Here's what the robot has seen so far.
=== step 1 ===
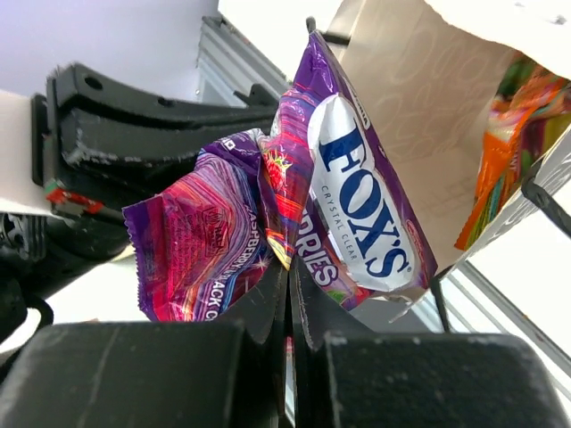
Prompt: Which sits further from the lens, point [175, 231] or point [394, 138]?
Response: point [394, 138]

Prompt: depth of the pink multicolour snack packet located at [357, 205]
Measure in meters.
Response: 0.132

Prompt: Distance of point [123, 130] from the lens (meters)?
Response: 0.148

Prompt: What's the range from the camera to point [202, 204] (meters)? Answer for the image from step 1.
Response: 0.129

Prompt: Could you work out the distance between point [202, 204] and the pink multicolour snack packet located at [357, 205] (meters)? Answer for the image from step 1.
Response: 0.057

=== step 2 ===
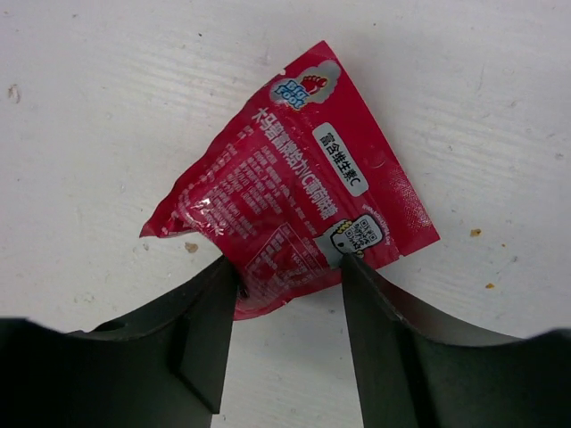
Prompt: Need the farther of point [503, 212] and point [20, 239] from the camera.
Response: point [20, 239]

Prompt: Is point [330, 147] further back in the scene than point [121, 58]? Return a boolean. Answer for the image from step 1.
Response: False

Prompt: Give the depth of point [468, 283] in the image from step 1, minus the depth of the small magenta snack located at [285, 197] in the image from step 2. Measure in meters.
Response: 0.250

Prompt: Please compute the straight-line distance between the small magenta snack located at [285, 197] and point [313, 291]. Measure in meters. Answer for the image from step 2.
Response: 0.041

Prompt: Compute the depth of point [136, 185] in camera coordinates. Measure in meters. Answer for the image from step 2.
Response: 0.159

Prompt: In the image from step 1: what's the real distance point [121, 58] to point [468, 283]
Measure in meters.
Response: 0.638

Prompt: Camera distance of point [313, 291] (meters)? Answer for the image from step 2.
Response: 0.138

